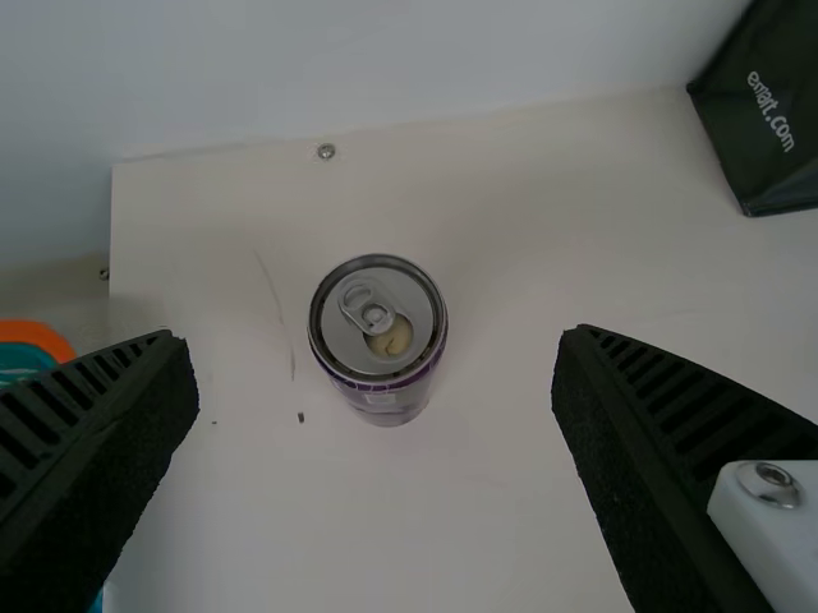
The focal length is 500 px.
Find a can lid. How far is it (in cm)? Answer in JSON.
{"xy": [376, 319], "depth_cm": 19.6}
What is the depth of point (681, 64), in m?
0.396
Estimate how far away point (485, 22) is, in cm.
32.6
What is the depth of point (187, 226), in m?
0.370
